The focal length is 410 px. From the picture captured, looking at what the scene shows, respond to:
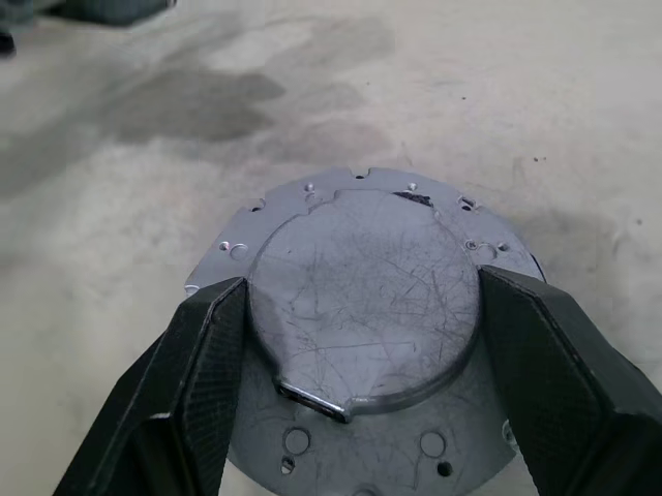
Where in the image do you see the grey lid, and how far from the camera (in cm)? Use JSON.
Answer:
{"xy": [362, 258], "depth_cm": 10.3}

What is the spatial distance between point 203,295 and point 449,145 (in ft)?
0.354

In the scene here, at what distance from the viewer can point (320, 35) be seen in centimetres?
21.0

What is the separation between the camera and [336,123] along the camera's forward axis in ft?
0.565

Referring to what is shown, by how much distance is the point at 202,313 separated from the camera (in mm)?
76

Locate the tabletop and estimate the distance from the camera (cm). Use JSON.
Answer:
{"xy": [198, 104], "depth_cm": 19.6}

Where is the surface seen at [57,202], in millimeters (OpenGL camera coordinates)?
(-114, 19, -172)

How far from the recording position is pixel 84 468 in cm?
5.3

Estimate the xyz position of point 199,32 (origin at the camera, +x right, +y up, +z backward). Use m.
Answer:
(-0.073, 0.125, -0.234)

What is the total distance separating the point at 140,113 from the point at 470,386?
19.2 centimetres

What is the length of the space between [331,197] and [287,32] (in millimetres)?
145

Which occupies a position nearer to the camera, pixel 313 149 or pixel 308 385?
pixel 308 385

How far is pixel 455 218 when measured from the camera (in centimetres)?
11.0

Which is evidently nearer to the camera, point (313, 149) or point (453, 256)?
point (453, 256)

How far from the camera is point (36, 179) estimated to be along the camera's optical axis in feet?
0.604

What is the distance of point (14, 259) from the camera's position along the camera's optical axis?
155mm

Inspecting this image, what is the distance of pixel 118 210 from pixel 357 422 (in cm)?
12.9

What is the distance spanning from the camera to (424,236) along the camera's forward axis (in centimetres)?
10.5

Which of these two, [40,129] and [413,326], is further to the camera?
[40,129]
